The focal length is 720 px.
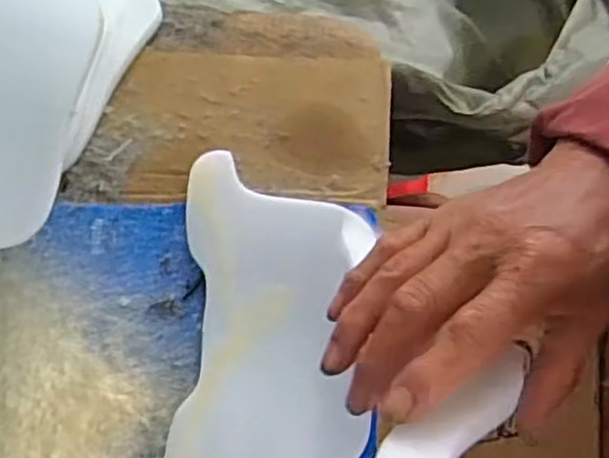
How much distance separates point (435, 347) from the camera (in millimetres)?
275

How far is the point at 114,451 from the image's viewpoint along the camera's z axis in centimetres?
49.2

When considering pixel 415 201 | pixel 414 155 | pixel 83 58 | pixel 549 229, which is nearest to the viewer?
pixel 549 229

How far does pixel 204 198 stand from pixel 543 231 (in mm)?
291

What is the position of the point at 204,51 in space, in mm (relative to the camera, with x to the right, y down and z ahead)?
(-79, -140, 595)

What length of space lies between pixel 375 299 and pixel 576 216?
0.094 meters

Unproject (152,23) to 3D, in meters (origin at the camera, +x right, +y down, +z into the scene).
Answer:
(-0.121, -0.164, 0.606)

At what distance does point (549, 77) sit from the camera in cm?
71.3

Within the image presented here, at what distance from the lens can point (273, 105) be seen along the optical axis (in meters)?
0.578

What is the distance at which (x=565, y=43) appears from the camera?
2.392 ft

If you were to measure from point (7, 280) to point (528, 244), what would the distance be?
39.1 centimetres

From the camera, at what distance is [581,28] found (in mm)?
735

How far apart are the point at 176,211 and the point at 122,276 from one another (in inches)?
2.40

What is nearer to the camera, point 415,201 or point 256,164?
point 256,164

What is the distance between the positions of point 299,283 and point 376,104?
159 millimetres

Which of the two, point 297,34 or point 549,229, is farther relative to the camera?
point 297,34

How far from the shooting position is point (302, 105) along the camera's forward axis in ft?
1.897

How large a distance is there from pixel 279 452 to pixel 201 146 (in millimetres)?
236

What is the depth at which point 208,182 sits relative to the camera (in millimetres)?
535

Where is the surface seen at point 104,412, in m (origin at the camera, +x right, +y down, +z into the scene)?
(-0.136, 0.126, 0.498)

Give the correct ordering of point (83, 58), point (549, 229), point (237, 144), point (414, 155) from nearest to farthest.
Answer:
point (549, 229)
point (83, 58)
point (237, 144)
point (414, 155)

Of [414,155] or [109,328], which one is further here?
[414,155]

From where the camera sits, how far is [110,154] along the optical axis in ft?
1.857
